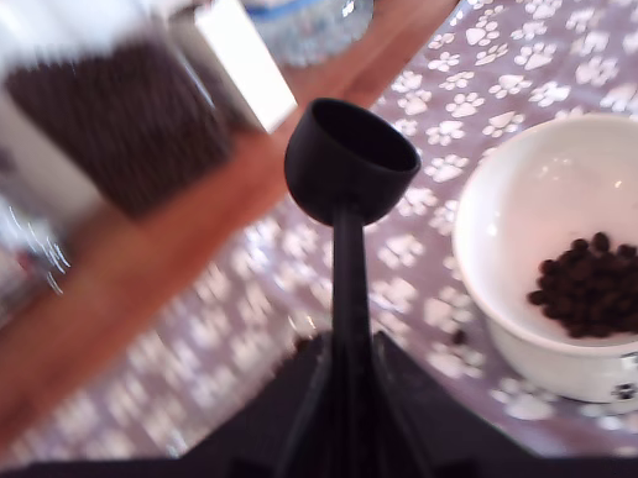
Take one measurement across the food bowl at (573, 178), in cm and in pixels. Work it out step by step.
True size ≈ 15.6 cm
Opposite edges: (586, 115), (586, 400)
Apparent size = 400 - 115 = 285 px
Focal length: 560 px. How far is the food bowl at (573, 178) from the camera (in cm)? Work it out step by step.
Distance from the camera = focal length * true size / apparent size = 560 * 15.6 / 285 = 30.7 cm
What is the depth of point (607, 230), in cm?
32.0
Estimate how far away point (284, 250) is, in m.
0.380
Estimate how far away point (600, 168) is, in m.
0.316
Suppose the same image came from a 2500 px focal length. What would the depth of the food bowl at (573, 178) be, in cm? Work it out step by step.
Distance from the camera = focal length * true size / apparent size = 2500 * 15.6 / 285 = 136.8 cm
